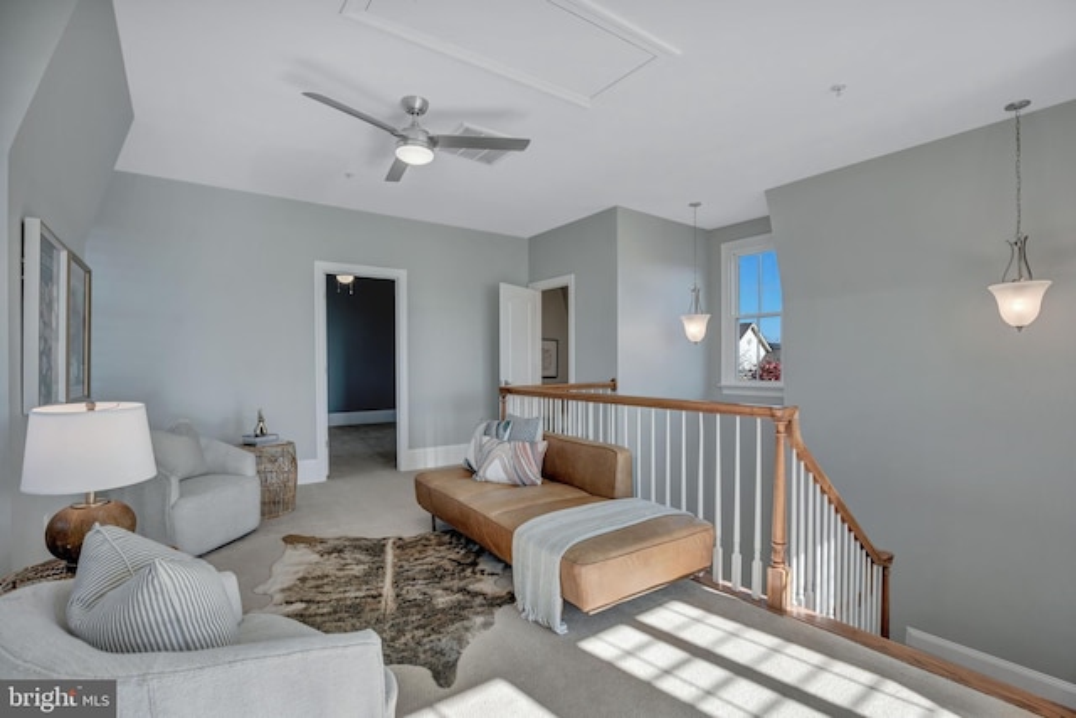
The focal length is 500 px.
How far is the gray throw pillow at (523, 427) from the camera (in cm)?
347.1
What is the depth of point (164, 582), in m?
1.063
